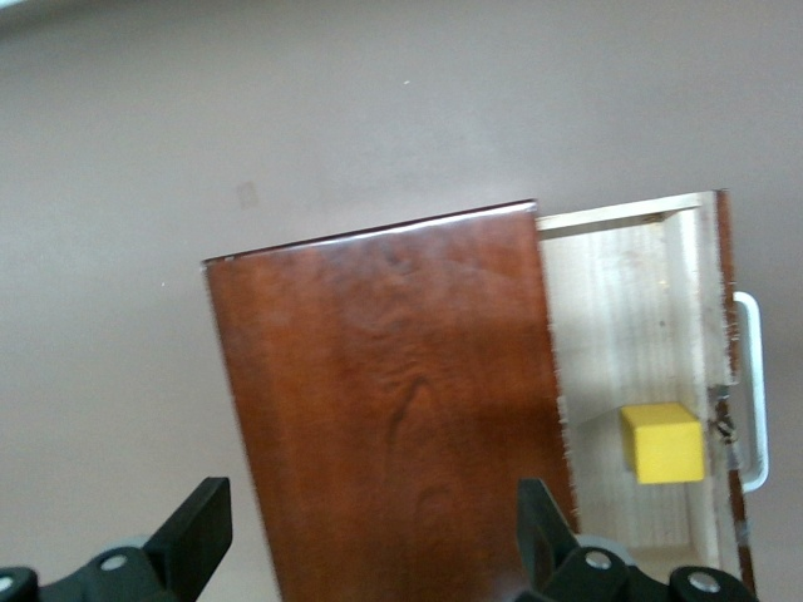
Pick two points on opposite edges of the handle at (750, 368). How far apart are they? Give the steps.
Actual span ≈ 16.1 cm
Opposite edges: (747, 293), (756, 489)
Span in pixels = sqrt((756 - 747)^2 + (489 - 293)^2) = 196 px
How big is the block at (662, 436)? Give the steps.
Actual span ≈ 6.2 cm
Opposite edges: (660, 404), (665, 482)
Span in pixels = sqrt((665 - 660)^2 + (482 - 404)^2) = 78 px
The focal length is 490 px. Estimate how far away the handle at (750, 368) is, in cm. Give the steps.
Distance = focal length * actual span / span in pixels = 490 * 16.1 / 196 = 40.3 cm
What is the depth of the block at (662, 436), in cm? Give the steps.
Distance = focal length * actual span / span in pixels = 490 * 6.2 / 78 = 38.9 cm
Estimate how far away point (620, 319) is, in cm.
41.7
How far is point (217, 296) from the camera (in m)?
0.382
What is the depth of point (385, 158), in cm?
54.7
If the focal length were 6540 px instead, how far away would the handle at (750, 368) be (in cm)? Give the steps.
Distance = focal length * actual span / span in pixels = 6540 * 16.1 / 196 = 537.2 cm
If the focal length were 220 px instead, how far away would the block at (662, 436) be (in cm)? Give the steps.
Distance = focal length * actual span / span in pixels = 220 * 6.2 / 78 = 17.5 cm
